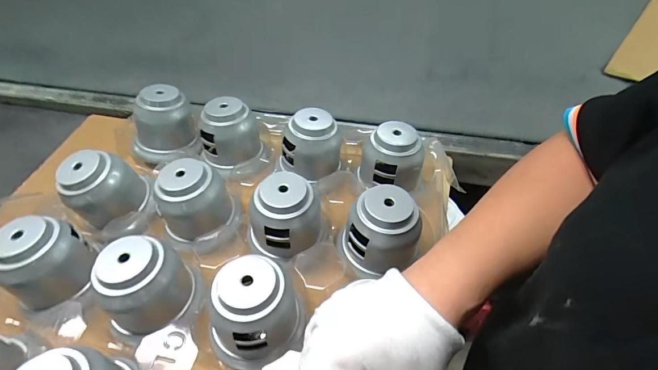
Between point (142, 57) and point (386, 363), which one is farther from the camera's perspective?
point (142, 57)

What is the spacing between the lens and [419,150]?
0.41 metres

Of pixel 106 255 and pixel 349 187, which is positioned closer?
pixel 106 255

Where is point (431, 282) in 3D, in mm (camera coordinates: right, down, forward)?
(65, 62, 230)

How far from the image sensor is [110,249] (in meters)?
0.32

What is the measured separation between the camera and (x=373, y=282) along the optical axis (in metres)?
0.27

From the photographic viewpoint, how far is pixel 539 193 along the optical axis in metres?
0.27

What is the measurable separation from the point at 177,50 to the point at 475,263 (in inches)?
34.68

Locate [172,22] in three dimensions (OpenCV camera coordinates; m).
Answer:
(-0.344, -0.357, 0.794)

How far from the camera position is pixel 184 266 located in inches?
14.14

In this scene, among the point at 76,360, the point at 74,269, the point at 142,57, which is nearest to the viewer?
the point at 76,360

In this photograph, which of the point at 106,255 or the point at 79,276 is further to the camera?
the point at 79,276

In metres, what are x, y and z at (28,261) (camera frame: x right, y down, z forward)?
(-0.273, 0.070, 0.327)

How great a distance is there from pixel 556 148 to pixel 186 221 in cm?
36.2

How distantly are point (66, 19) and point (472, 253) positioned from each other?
43.39 inches

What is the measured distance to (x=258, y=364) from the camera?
1.040 ft

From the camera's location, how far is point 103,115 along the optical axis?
0.79 m

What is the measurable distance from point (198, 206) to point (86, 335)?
0.496 ft

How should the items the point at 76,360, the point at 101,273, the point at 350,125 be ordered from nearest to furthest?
the point at 76,360, the point at 101,273, the point at 350,125

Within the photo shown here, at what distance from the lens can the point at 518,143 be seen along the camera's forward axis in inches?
25.47

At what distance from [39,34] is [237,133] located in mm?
886

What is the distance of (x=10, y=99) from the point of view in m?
0.84

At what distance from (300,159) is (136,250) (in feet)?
0.67
